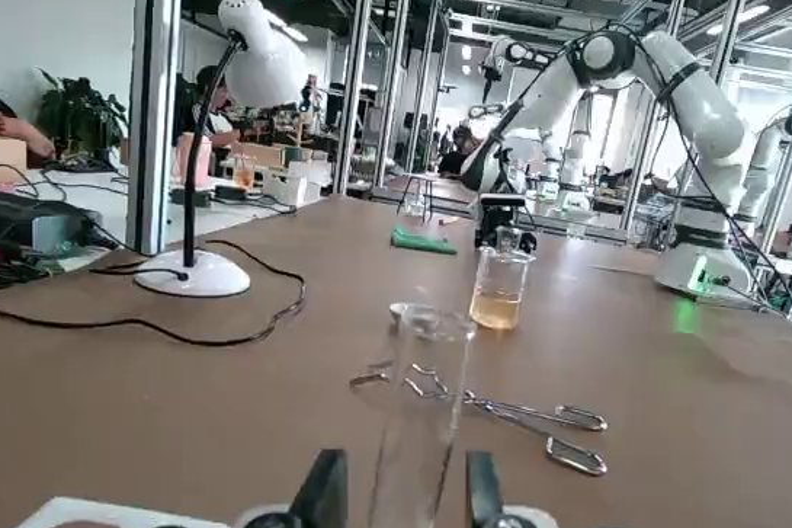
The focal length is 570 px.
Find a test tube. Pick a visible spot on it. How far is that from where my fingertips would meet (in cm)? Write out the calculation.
Where the fingertips would meet: pixel (408, 477), depth: about 15.6 cm
Test tube: pixel (425, 387), depth: about 12.8 cm
Forward = object depth - fingertip depth = 12.8 - 15.6 = -2.8 cm
Right of the fingertips: about 0.5 cm
Down from the fingertips: about -3.0 cm
Total distance = sqrt(forward^2 + right^2 + down^2) = sqrt((-2.8)^2 + 0.5^2 + (-3.0)^2) = 4.1 cm
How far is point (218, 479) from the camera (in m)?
0.348
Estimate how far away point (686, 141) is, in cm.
122.0
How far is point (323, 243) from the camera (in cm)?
113.3
